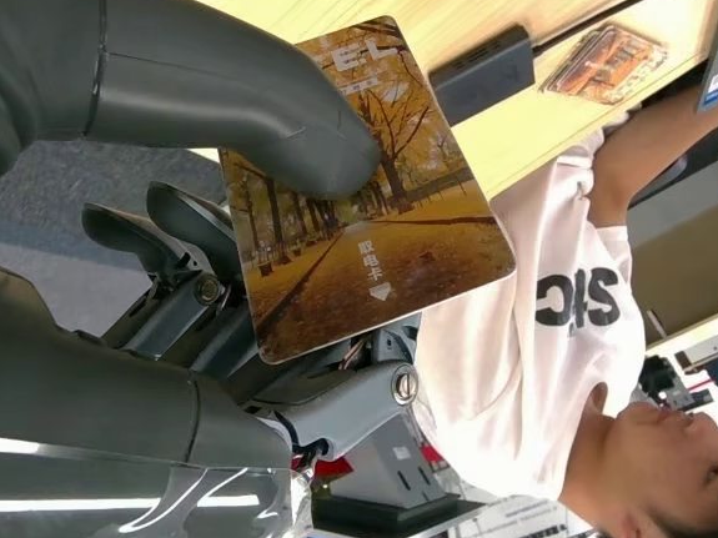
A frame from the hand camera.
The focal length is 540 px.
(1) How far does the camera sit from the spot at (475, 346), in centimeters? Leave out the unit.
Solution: 53.7
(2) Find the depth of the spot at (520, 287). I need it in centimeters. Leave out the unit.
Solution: 54.5
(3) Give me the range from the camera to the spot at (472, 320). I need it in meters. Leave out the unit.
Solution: 0.540
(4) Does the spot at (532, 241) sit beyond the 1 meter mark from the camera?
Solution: nope
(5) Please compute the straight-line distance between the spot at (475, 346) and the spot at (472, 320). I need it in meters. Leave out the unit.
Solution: 0.026
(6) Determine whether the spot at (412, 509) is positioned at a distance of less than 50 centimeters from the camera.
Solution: nope
